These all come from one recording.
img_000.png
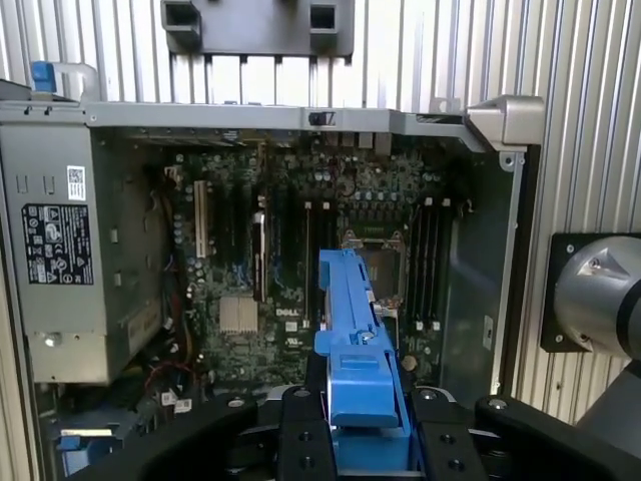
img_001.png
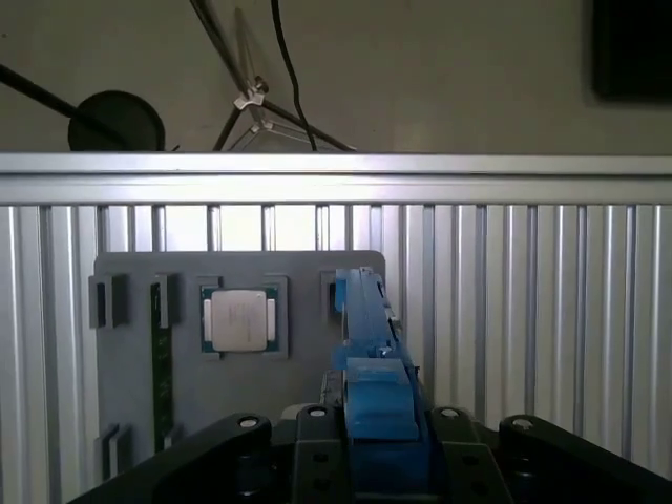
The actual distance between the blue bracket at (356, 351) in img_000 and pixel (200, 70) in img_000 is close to 41.3 cm.
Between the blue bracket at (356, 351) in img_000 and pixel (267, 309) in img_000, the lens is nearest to the blue bracket at (356, 351) in img_000.
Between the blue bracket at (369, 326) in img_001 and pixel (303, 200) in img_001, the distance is 15.4 cm.
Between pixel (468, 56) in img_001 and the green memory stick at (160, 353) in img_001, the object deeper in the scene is pixel (468, 56) in img_001.
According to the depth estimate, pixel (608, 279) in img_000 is 45.5 cm from the camera.
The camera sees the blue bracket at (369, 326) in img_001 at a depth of 17.7 cm.
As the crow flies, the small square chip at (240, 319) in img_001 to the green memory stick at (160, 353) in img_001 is 5.9 cm.
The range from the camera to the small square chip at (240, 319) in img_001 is 28.6 cm.
